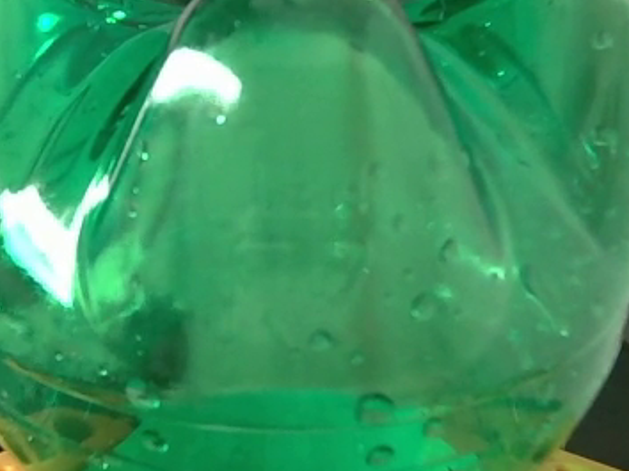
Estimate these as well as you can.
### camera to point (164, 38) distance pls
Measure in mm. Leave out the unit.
64

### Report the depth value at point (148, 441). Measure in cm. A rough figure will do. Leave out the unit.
6

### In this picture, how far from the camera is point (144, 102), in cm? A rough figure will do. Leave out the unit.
6

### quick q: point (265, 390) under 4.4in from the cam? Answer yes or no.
yes

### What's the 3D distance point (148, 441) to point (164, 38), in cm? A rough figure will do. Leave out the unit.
4

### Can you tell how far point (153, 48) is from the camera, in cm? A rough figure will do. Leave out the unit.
6

